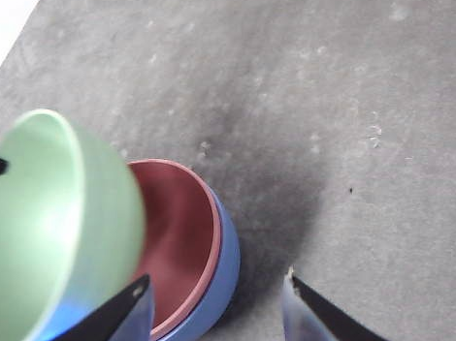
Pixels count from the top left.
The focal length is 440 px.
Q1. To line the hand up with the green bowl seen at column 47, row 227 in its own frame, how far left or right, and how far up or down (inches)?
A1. 5.1 inches to the left and 2.6 inches down

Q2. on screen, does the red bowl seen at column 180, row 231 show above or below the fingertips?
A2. above

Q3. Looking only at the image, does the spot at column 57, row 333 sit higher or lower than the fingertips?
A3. lower

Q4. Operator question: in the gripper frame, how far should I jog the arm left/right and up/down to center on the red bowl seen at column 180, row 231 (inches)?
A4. 1.3 inches to the left and 3.8 inches down

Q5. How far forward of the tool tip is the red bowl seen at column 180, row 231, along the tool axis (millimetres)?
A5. 245 millimetres

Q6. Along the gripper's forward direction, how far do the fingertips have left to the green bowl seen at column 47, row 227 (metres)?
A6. 0.189 metres

